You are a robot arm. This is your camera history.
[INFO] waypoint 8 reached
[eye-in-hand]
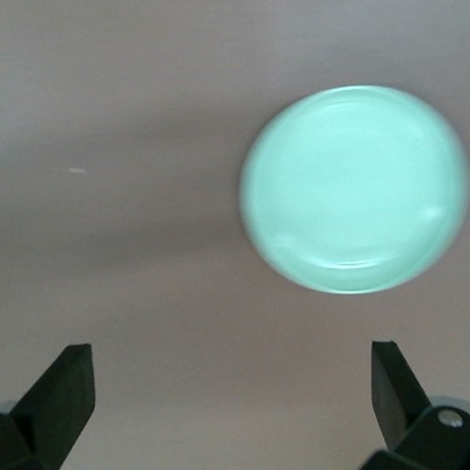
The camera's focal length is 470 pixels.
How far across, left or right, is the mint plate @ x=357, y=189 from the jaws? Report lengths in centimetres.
right 10.4
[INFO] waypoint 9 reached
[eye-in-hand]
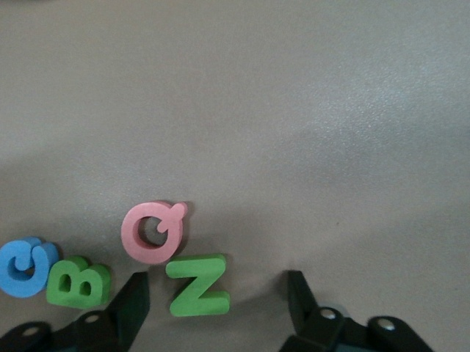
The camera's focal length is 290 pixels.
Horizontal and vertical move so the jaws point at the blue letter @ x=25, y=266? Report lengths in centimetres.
left 10.4, then up 1.2
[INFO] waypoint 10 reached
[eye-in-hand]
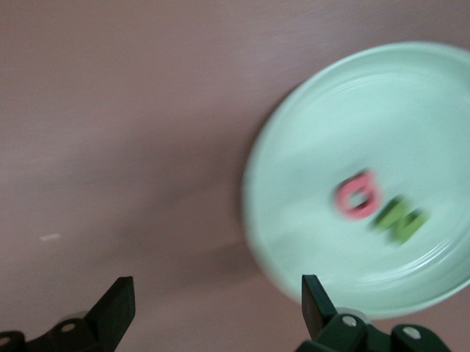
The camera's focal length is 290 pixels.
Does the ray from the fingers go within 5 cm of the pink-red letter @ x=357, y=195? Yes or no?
no
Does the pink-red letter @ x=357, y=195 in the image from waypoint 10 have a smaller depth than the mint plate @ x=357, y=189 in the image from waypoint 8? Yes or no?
yes
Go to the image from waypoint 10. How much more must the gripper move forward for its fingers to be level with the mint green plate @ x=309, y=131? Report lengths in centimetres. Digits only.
4.8
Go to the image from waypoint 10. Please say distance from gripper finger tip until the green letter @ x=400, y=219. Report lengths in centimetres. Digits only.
14.8
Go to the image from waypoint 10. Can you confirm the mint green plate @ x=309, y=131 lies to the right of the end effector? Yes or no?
yes
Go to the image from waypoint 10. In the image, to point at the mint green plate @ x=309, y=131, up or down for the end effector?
up
